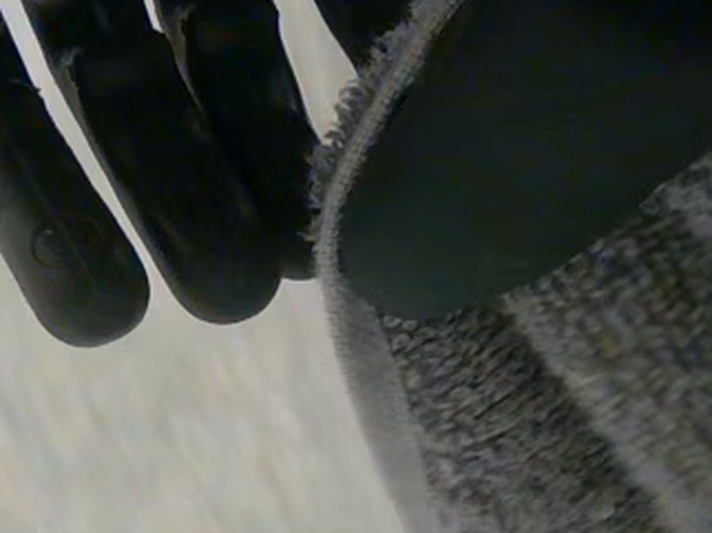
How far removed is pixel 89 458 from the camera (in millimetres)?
538

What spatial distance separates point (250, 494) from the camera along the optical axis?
56.0cm

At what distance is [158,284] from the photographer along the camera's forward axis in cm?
56.1

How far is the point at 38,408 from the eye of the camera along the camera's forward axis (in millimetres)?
534

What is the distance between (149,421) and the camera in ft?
1.806

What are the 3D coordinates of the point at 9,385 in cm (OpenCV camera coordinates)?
(-21.7, 7.5, 53.2)

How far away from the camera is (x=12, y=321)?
0.537 metres

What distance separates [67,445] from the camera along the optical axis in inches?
21.08

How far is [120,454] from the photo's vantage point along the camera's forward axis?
1.781 feet

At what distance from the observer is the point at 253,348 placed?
574 millimetres
